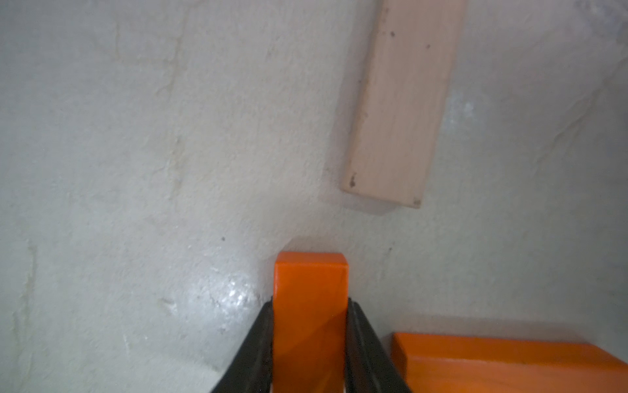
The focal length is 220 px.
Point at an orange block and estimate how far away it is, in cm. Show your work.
Pixel: (310, 299)
Endpoints: (274, 322), (345, 323)
Apparent span = sqrt((345 - 274)^2 + (323 - 322)^2) = 71 px
Actual span: about 2.7 cm
Distance from the camera = focal length * actual span / apparent span = 220 * 2.7 / 71 = 8.4 cm
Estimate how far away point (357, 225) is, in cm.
9.7
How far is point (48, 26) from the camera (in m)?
0.09
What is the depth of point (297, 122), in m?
0.09
